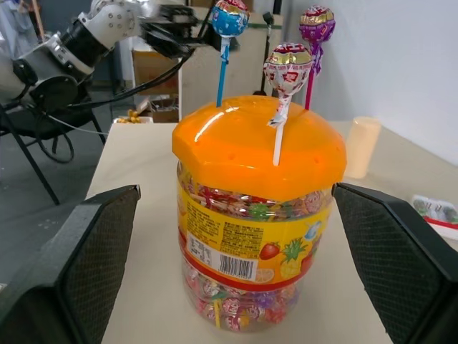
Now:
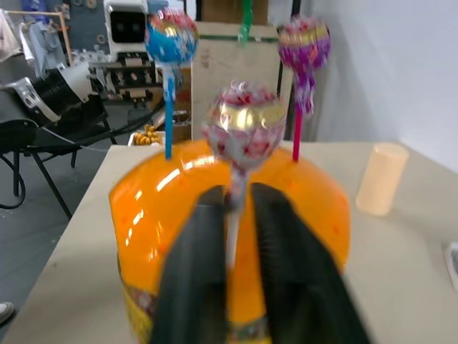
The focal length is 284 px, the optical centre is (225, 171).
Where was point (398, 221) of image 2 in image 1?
[373, 182]
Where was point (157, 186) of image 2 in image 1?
[215, 123]
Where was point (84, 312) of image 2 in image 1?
hidden
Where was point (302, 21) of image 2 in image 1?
[316, 7]
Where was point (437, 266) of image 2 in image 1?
hidden
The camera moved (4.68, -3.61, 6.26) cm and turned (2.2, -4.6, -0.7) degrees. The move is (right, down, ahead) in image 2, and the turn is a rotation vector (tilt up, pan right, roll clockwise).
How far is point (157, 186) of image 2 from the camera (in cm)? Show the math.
In image 1: (215, 123)
Lens distortion: small
Without the rotation = (215, 123) rotated by (-2.2, 4.6, 0.7) degrees = (238, 134)
Disparity in x = 238 - 157 = 81 px
Pixels from centre = 238 - 225 = 13 px
Depth = (focal length * move right - pixels from centre * move ahead) / disparity = (284 * 4.68 - 13 * 6.26) / 81 = (1329.12 - 81.38) / 81 = 1247.74 / 81 = 15.4 cm
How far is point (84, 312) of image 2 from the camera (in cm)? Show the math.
In image 1: hidden, so can't triangulate
Depth ≈ 29.9 cm
